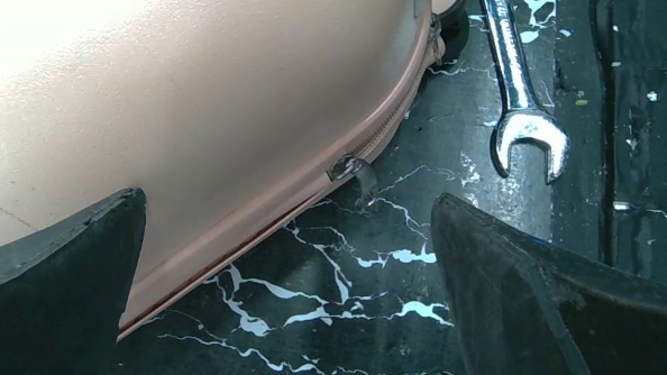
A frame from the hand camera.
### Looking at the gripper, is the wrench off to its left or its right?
Right

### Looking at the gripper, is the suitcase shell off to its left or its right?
Left

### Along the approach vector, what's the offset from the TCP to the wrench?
13.1 cm

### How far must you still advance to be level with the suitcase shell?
2.9 cm

